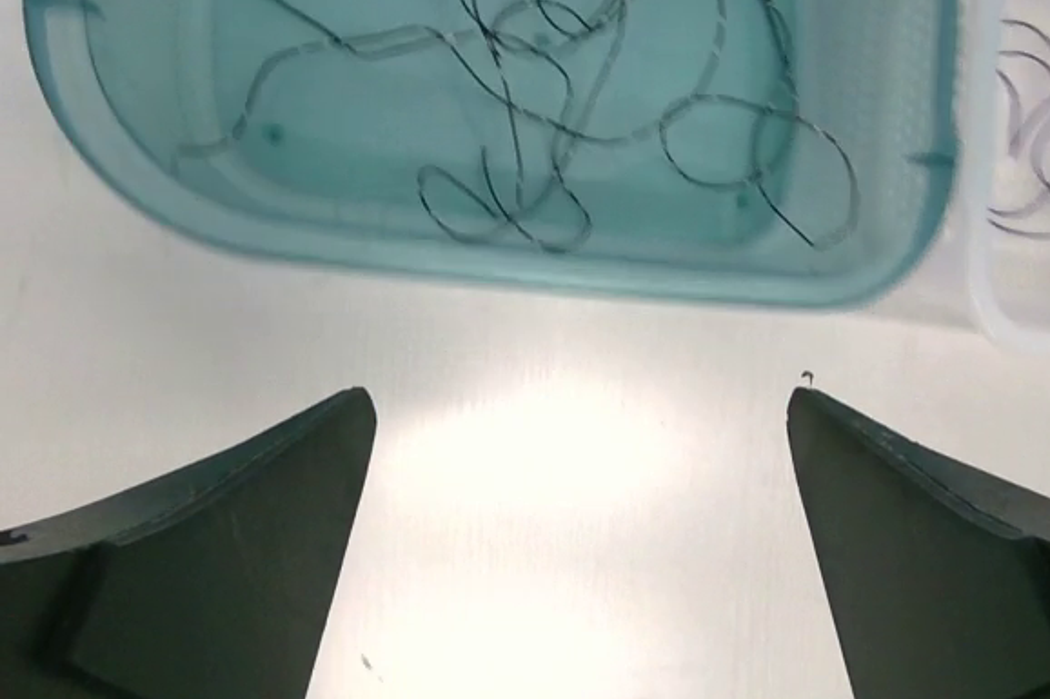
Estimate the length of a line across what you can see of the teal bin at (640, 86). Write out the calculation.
Real size ≈ 35.9 cm
Edges: (44, 91), (952, 91)
Apparent size = 952 − 44 = 908 px
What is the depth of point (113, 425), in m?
0.304
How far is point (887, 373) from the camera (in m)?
0.412
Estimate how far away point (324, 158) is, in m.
0.326
